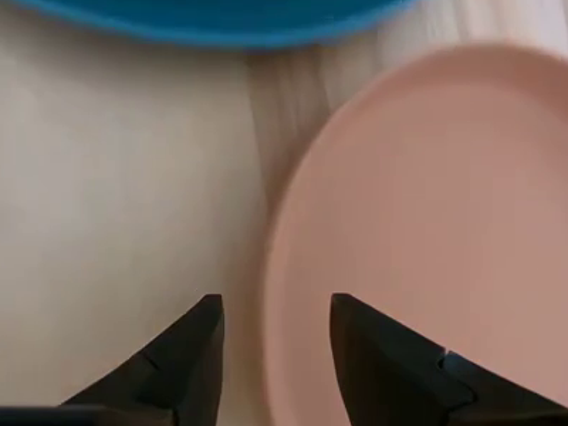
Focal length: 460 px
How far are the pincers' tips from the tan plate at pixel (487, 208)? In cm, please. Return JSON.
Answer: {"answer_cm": 10.4}
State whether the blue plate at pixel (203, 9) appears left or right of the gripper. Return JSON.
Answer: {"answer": "left"}
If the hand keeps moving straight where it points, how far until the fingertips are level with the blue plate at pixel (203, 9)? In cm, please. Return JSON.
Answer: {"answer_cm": 4.4}
